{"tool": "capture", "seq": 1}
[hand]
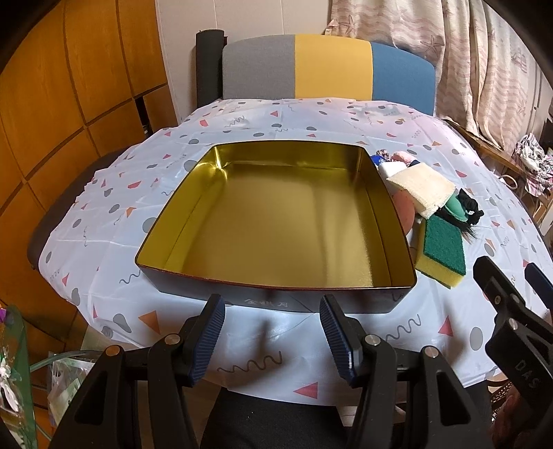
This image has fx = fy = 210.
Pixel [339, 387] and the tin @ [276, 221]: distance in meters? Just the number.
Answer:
0.214
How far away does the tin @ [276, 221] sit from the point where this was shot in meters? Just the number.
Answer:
0.284
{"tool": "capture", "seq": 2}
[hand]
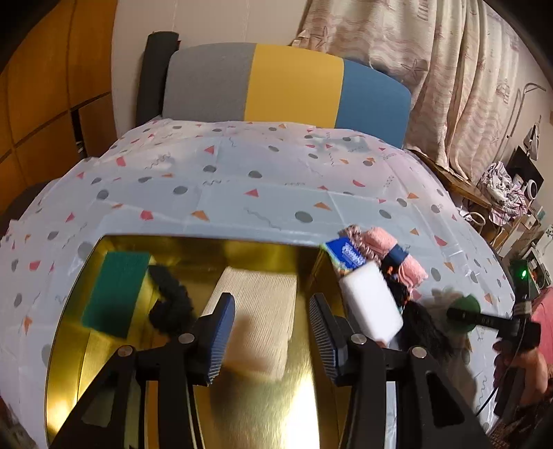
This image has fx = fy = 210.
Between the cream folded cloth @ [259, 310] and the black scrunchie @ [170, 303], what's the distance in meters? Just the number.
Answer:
0.088
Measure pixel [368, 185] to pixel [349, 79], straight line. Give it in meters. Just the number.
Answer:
0.571
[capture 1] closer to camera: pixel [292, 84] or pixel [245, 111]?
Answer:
pixel [245, 111]
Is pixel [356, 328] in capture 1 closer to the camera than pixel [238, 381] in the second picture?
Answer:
yes
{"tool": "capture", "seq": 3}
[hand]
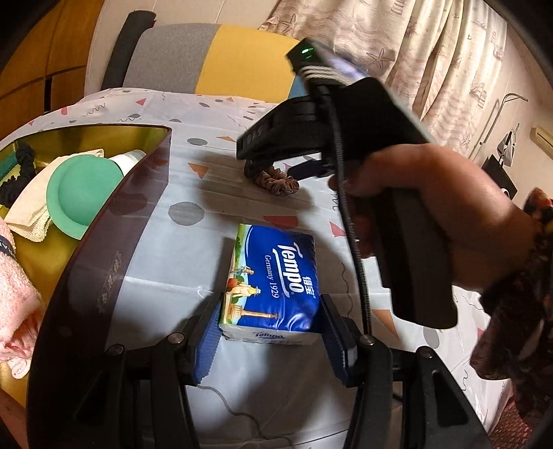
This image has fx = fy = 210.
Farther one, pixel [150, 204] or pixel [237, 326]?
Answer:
pixel [150, 204]
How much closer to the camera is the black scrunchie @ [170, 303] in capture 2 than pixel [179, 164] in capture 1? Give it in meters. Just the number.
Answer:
0.225
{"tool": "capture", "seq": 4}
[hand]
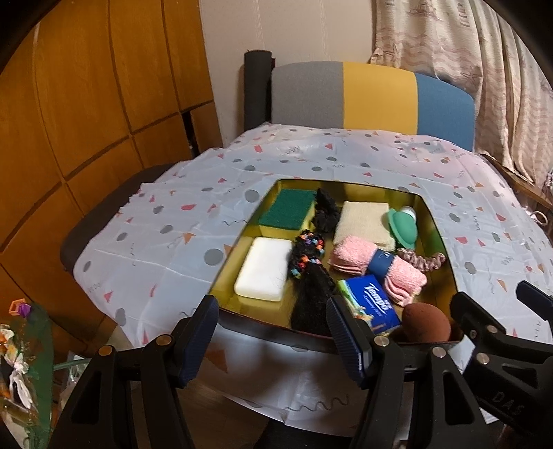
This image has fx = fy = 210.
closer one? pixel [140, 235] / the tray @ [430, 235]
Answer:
tray @ [430, 235]
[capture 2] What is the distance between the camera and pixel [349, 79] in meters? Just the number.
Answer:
0.660
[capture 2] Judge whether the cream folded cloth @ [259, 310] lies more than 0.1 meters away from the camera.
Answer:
yes
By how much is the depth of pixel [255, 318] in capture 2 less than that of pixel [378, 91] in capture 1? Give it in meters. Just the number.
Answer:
0.558
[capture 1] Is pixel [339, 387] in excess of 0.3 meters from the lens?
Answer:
no
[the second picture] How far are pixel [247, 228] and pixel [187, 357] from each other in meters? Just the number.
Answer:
0.253
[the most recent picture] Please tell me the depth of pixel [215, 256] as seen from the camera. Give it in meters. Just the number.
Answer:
0.321
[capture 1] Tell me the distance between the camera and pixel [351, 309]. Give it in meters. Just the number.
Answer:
0.186
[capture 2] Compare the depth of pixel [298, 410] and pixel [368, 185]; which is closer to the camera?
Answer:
pixel [298, 410]
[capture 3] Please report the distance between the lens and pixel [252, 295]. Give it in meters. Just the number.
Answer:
0.105
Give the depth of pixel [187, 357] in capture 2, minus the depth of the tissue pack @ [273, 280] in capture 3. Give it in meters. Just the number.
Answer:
-0.047
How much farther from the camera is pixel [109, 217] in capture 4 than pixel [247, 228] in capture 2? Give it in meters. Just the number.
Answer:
0.185
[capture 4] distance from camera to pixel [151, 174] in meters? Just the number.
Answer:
0.687
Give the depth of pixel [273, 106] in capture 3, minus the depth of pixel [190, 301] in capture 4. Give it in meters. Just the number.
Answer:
0.386
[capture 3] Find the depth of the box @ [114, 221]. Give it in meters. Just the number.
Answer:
0.081
